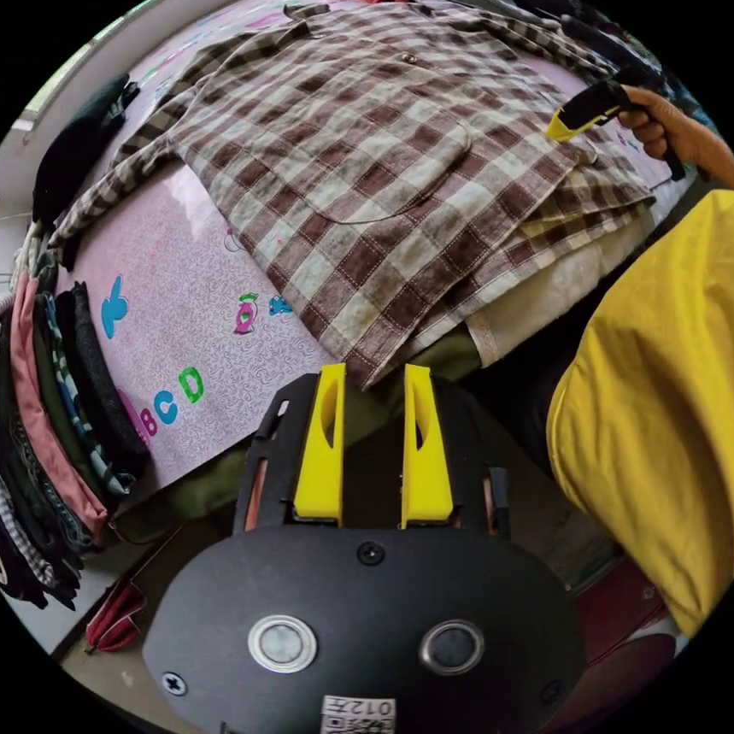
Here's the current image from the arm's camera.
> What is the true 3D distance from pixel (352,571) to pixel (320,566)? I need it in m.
0.007 m
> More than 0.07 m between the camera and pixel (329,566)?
no
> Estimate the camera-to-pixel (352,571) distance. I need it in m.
0.041 m
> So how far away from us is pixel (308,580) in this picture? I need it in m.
0.038 m
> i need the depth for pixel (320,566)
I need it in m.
0.041 m
